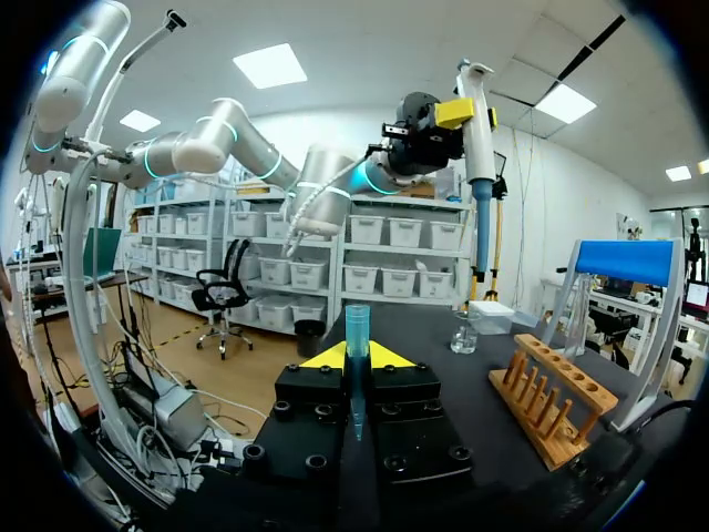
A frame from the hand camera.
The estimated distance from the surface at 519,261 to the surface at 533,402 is 260 cm.
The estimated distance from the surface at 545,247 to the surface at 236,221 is 350 cm.
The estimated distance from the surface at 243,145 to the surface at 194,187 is 241 cm.
